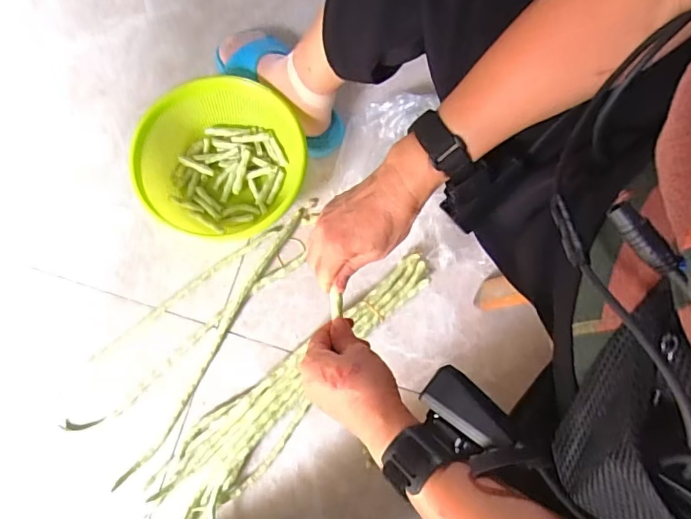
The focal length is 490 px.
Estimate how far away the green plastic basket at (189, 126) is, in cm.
70.9
